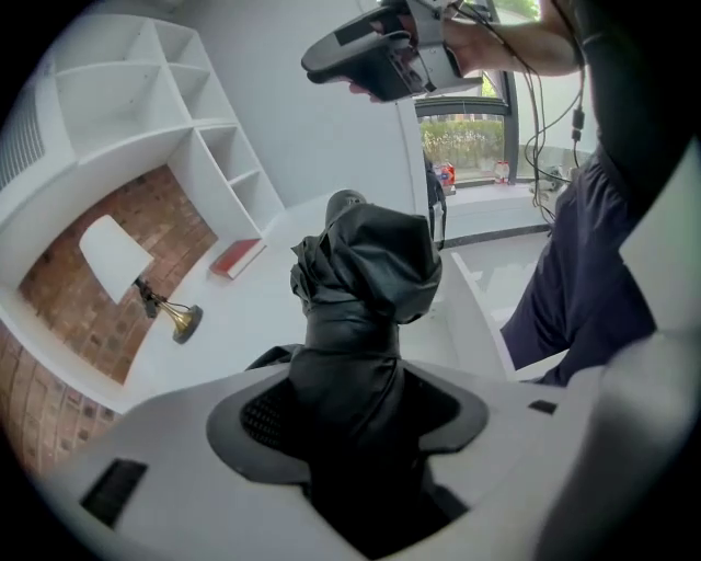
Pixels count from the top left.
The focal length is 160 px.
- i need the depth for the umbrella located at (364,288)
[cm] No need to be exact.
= 10
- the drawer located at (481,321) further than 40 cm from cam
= no
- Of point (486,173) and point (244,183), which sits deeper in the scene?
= point (486,173)
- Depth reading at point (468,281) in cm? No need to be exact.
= 24
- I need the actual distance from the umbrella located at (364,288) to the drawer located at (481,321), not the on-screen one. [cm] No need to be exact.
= 22
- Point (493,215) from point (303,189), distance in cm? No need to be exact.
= 149
